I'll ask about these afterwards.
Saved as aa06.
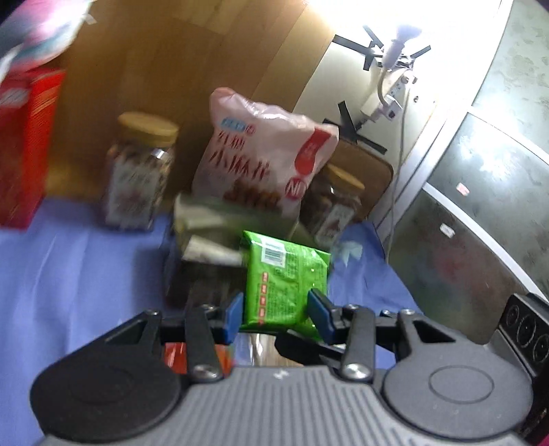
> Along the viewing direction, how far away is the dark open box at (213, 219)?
298 mm
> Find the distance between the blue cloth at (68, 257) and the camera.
221 mm
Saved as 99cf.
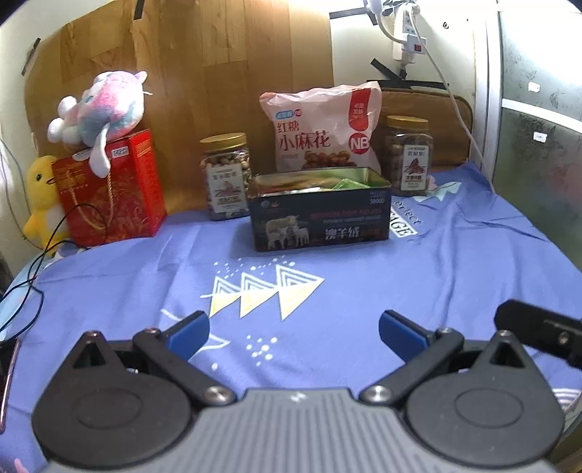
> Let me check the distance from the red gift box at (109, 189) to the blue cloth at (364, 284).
441 mm
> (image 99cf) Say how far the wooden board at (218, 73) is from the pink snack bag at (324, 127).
240 mm
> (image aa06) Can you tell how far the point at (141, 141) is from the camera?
265 mm
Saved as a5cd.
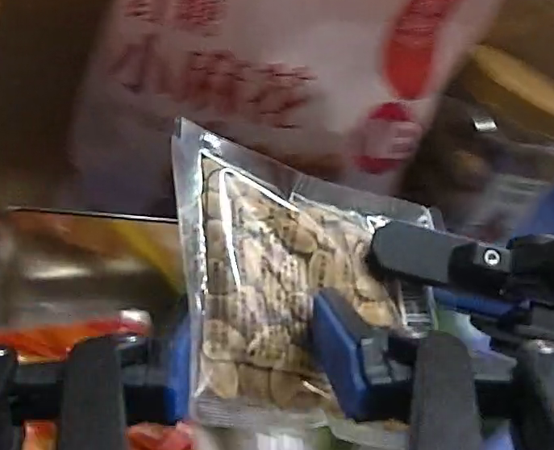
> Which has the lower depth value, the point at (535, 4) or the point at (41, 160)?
the point at (41, 160)
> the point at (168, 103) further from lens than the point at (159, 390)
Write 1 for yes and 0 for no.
1
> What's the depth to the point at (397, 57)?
316 mm
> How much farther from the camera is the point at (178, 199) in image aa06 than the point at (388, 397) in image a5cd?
202 mm
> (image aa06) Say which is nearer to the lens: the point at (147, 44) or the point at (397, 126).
the point at (147, 44)
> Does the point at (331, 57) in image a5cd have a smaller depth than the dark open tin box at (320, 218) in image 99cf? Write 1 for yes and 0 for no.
1
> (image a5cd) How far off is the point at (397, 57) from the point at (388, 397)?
250 mm
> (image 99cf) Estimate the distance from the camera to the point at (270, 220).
366 mm
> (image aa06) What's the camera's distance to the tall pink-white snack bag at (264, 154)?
378 mm
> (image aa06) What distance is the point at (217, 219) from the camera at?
304 mm
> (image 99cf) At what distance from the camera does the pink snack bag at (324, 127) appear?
467 mm
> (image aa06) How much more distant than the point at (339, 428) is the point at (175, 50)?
230 mm
